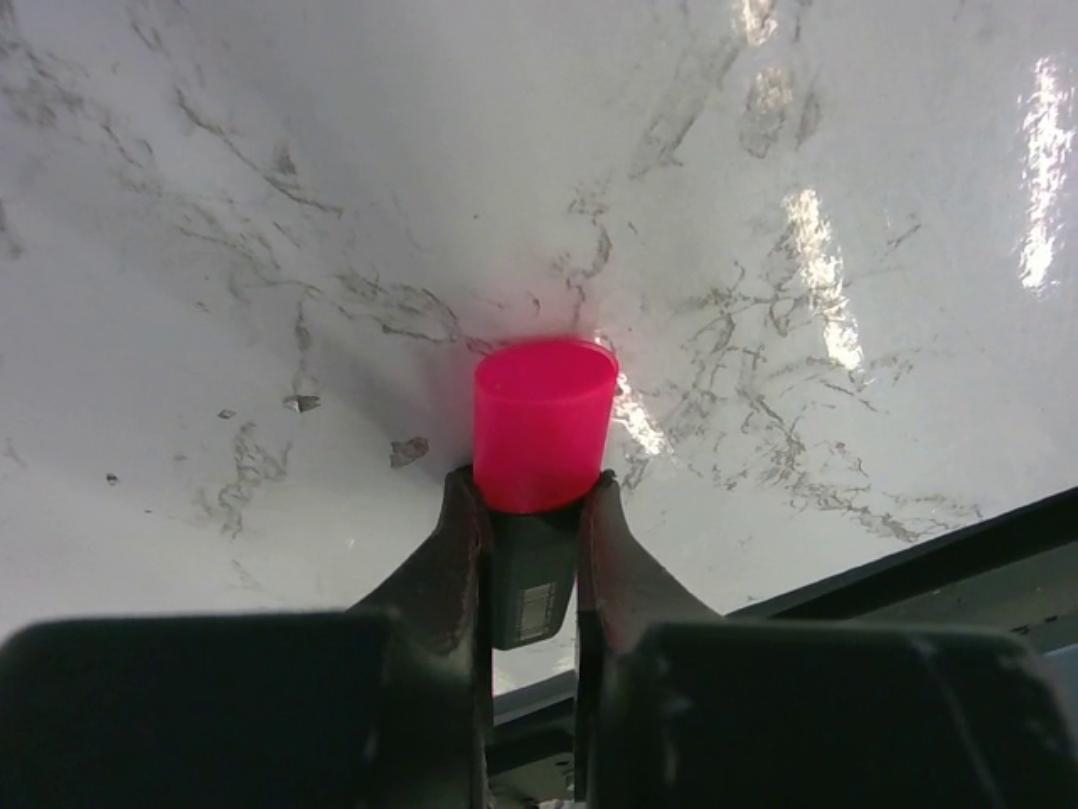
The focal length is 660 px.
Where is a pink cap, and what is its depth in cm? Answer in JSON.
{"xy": [544, 391], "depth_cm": 11.0}
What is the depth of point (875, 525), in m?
0.20
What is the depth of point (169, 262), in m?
0.10
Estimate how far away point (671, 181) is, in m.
0.10
